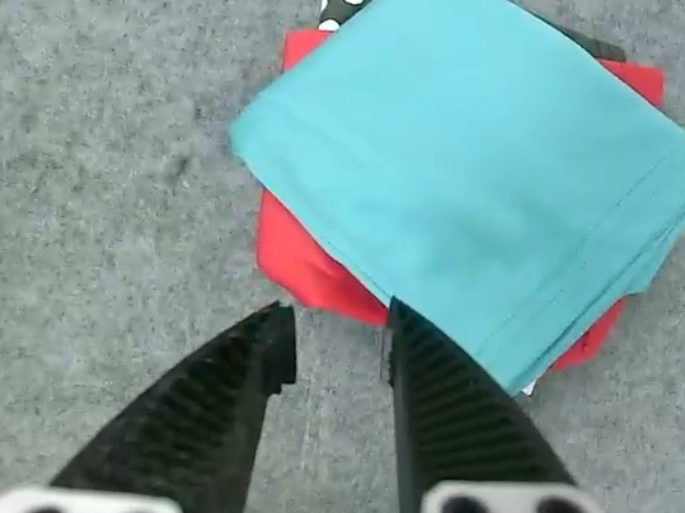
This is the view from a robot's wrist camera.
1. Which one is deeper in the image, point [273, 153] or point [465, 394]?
point [273, 153]
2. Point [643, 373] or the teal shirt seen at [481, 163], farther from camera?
point [643, 373]
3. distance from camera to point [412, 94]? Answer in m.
approx. 0.248 meters
